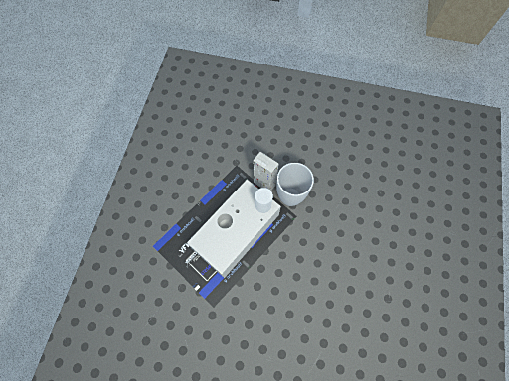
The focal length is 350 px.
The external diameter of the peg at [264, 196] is 0.038 m.
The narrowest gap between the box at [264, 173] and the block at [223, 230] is 0.026 m.
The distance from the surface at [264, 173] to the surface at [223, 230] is 0.162 m.
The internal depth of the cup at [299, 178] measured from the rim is 0.117 m.
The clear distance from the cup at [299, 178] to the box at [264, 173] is 0.008 m.
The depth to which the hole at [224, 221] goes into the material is 0.049 m.
